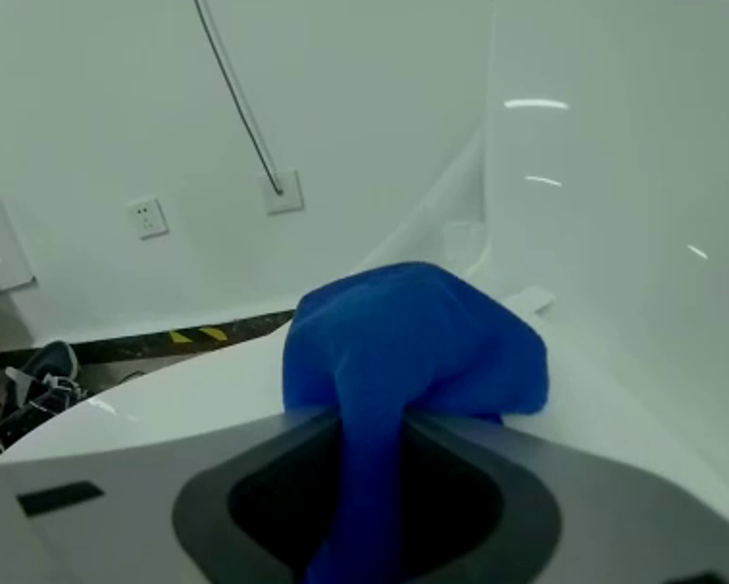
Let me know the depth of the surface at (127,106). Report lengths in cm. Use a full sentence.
Relative to the camera, the surface at (127,106) sits at a depth of 45.4 centimetres.
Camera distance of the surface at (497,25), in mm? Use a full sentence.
The surface at (497,25) appears at a camera distance of 114 millimetres.
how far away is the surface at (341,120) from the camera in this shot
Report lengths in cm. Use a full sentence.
From where the picture was taken, the surface at (341,120) is about 54.4 centimetres away.
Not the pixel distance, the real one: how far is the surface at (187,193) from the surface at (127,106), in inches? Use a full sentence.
The distance from the surface at (187,193) to the surface at (127,106) is 9.5 inches.
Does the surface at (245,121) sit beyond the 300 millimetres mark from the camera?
Yes
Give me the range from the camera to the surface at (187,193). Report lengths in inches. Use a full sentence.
From the lens, the surface at (187,193) is about 23.0 inches away.
